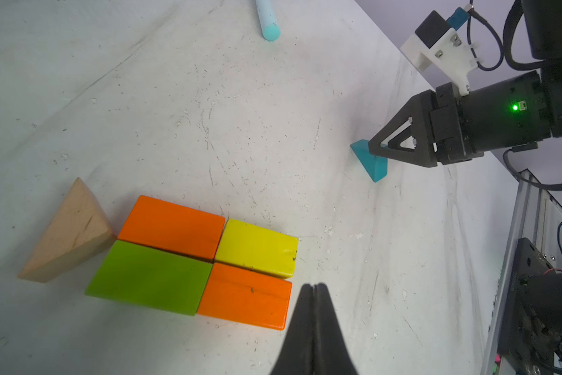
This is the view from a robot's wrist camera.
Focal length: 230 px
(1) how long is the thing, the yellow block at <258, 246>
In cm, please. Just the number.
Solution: 5.9
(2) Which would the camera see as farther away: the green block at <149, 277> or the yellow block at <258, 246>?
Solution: yellow block
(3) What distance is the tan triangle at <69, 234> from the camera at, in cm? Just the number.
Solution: 13.8
